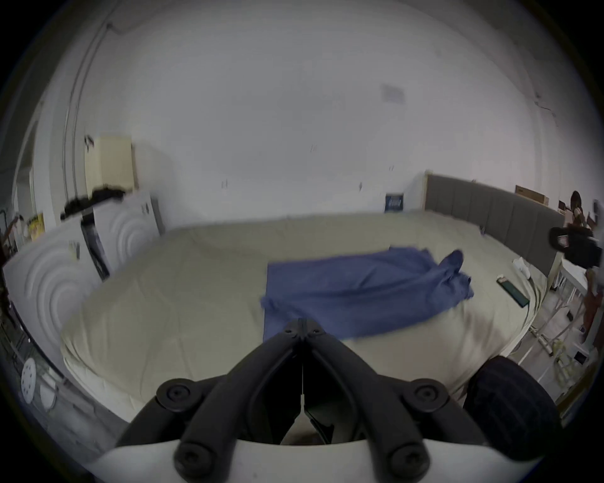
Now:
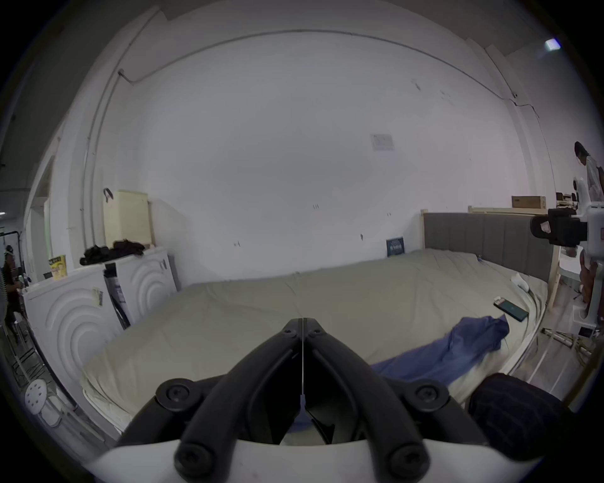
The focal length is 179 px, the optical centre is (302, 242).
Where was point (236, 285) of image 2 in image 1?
[221, 228]
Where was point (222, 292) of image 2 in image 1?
[205, 235]
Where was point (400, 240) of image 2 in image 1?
[400, 196]
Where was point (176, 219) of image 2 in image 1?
[161, 159]
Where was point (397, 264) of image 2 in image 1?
[396, 222]
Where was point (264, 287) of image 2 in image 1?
[251, 230]
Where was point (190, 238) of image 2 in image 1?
[175, 179]
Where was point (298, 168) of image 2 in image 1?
[298, 106]
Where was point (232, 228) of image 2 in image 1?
[221, 167]
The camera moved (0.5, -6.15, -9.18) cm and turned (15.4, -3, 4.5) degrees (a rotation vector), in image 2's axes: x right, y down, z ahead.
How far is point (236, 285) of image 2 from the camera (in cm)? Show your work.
Match in image 1: (221, 228)
Lens distortion: small
Without the rotation = (221, 228) rotated by (-15.4, 3, -4.5) degrees = (232, 282)
Parallax in x = 232 - 236 = -4 px, too small to triangulate
Depth ≈ 112.4 cm
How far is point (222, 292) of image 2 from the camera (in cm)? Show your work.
Match in image 1: (205, 235)
Lens distortion: too large to triangulate
Depth ≈ 100.7 cm
